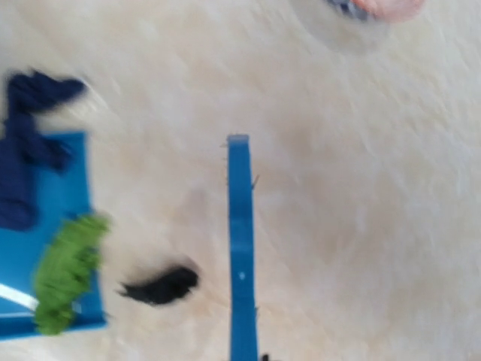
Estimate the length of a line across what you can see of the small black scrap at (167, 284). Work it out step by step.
Actual size ~ 4.6 cm
Edges: (132, 298), (197, 274)
Size in pixels = sqrt((197 - 132)**2 + (298 - 274)**2) = 69 px
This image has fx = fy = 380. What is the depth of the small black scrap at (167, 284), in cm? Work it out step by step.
Distance = focal length * actual size / size in pixels = 380 * 4.6 / 69 = 25.3 cm
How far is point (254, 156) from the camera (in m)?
0.28
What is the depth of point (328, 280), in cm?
30.0
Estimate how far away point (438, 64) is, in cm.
36.4
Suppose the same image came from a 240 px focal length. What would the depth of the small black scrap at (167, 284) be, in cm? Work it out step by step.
Distance = focal length * actual size / size in pixels = 240 * 4.6 / 69 = 16.0 cm
